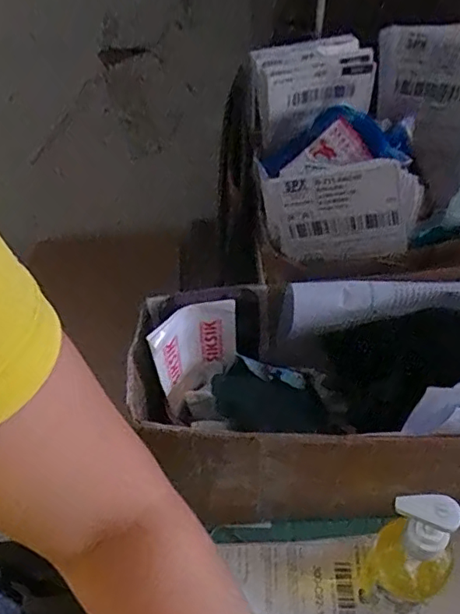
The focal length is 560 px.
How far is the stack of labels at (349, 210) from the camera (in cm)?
48.5
